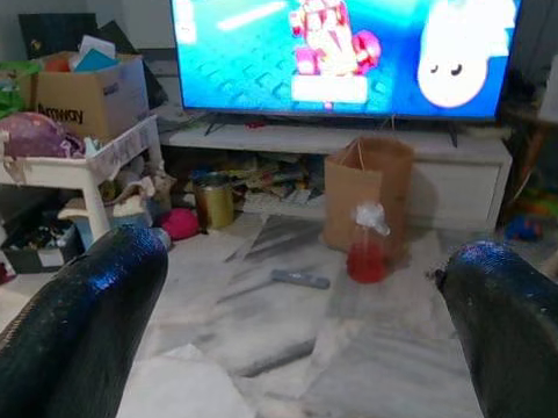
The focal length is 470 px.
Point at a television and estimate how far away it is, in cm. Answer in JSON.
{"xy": [350, 42], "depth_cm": 155.1}
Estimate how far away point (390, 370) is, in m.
1.10
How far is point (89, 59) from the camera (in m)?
1.46
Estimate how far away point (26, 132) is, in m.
1.26
